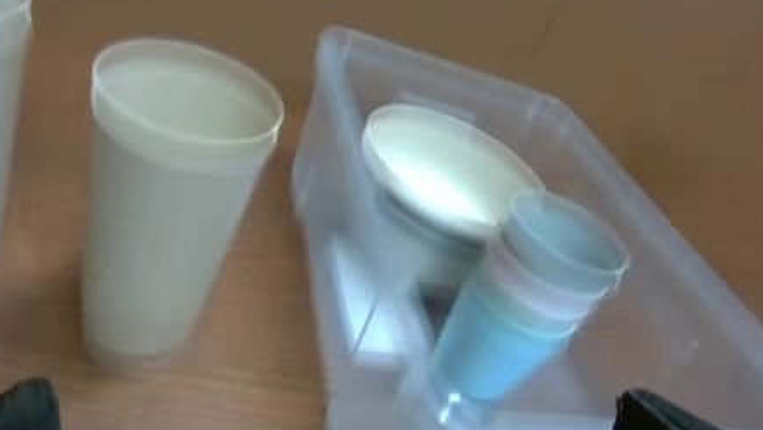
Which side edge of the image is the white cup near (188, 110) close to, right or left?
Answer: left
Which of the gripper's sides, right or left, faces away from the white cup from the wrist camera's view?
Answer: right
